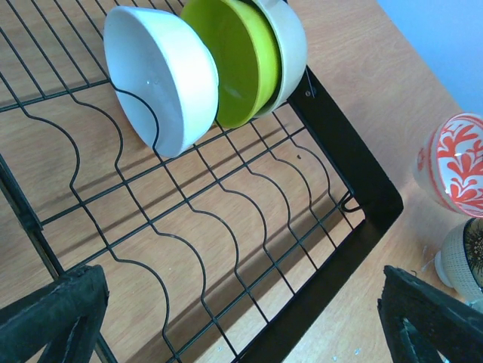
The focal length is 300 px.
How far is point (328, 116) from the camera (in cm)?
31.8
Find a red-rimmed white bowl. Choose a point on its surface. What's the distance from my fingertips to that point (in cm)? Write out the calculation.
Where the fingertips would meet: at (241, 284), depth: about 9.5 cm
Red-rimmed white bowl: at (448, 165), depth: about 32.6 cm
Ahead = object depth - fingertip depth = 32.6 - 9.5 = 23.1 cm
Right of the fingertips: about 23.3 cm
Down from the fingertips: about -4.8 cm
Distance = sqrt(ahead^2 + right^2 + down^2) = sqrt(23.1^2 + 23.3^2 + (-4.8)^2) = 33.2 cm
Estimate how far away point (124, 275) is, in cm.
23.0
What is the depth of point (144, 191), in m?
0.261
